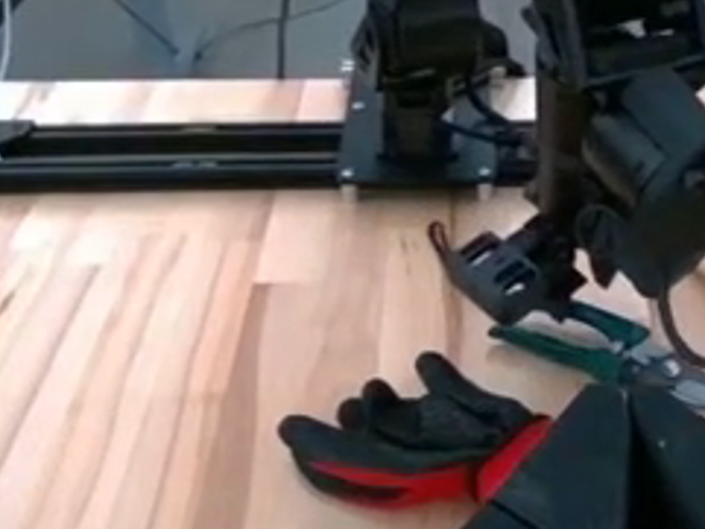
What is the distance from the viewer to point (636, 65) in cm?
43.8

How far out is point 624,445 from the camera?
8.4 cm

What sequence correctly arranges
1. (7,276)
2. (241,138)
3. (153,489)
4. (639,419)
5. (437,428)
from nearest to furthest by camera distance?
(639,419) < (437,428) < (153,489) < (7,276) < (241,138)

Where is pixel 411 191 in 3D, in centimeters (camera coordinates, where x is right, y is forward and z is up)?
(5.0, 77.1, 5.9)

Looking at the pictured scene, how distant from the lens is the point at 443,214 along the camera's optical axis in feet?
2.44

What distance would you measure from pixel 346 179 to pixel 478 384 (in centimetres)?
23.2

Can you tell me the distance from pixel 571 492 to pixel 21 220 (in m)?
0.76

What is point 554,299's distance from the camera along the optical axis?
0.57 metres

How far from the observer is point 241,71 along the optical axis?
2.84m

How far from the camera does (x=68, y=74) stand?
9.392ft

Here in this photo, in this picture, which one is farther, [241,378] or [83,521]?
[241,378]

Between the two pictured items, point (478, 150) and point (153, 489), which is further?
point (478, 150)

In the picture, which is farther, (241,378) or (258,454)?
(241,378)

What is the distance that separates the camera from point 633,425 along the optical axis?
0.09 m

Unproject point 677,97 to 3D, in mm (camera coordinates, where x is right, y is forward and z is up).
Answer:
(152, 426, 79)

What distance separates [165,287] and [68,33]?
101.13 inches

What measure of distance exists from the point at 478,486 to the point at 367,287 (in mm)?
224

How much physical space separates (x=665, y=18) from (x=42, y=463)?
1.393 ft

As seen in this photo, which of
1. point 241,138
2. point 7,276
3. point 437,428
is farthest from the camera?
point 241,138

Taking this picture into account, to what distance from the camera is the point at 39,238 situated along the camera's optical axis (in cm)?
76.3

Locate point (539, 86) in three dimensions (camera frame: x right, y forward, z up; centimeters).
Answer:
(9.8, 48.5, 9.3)

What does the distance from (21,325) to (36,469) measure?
134 mm

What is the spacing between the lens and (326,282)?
2.276 ft
